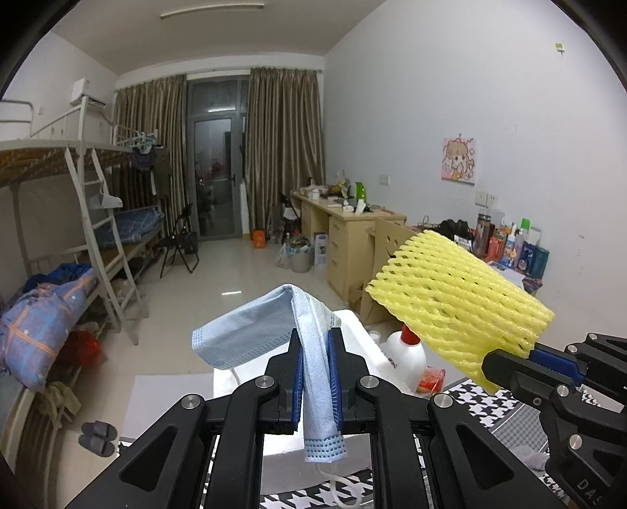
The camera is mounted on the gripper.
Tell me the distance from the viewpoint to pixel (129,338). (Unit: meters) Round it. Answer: Around 1.41 meters.
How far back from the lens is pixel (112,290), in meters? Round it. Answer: Looks like 1.19 meters.
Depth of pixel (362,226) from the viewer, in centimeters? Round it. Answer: That's 178 centimeters.
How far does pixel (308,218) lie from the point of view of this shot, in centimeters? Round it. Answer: About 273 centimeters from the camera.
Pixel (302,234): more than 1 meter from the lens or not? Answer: Yes.
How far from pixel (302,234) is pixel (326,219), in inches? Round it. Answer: Close to 20 inches.
